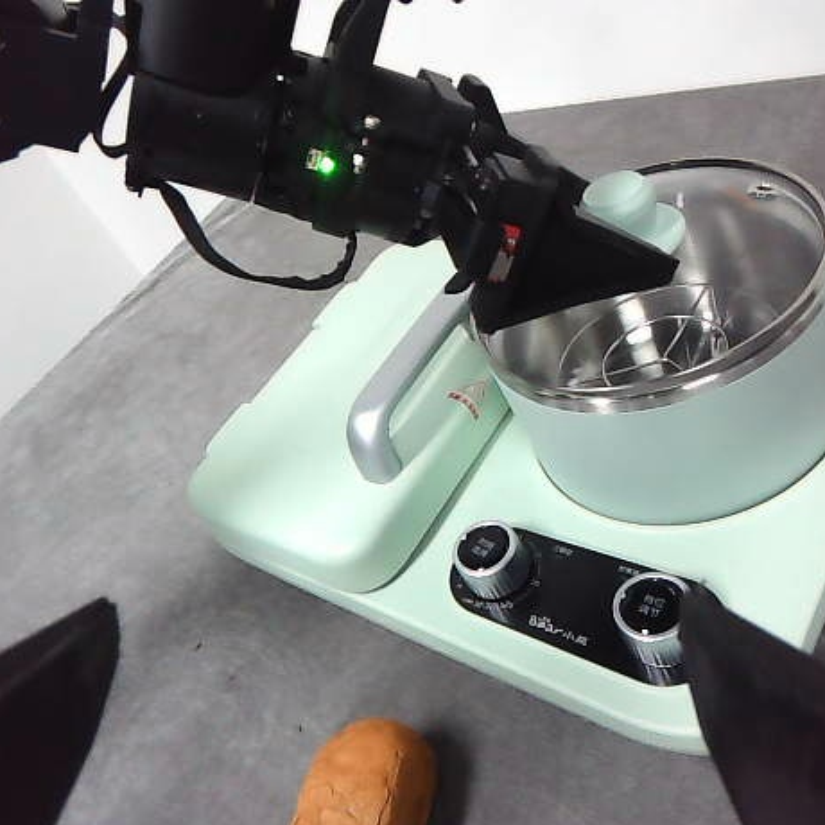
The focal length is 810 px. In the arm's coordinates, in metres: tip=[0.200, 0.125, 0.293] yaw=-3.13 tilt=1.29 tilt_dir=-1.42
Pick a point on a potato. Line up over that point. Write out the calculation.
Potato: pixel (361, 791)
Spot straight below the gripper: below the image
Error right in the image ≈ -0.127 m
Error up in the image ≈ 0.101 m
Image right, in the arm's axes = (cos(yaw), sin(yaw)) = (cos(-3.13), sin(-3.13)) = (-1.000, -0.012)
Image up, in the arm's axes = (-sin(yaw), cos(yaw)) = (0.012, -1.000)
Move = error right * image right + error up * image up = -0.127 * (-1.000, -0.012) + 0.101 * (0.012, -1.000) = (0.128, -0.099) m
Goal = tip + move = (0.200, 0.125) + (0.128, -0.099) = (0.328, 0.026) m
Length of the move = sqrt(0.128^2 + (-0.099)^2) = 0.162 m
Already lined up (within 0.02 m)? 0.162 >= 0.02, so no
